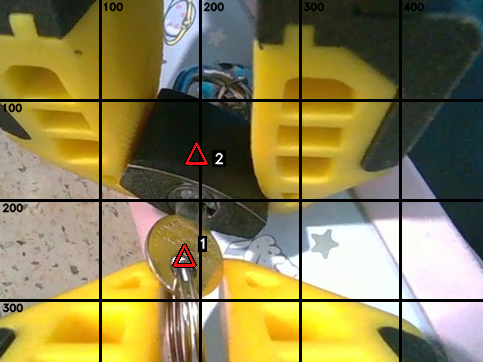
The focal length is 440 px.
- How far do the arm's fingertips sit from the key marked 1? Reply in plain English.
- It measures 1.2 cm.
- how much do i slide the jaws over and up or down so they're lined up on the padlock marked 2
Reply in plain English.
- I'd say 0.1 cm to the right and 2.3 cm up.
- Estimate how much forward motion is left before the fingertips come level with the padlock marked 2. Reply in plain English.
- I'd say 1.4 cm.
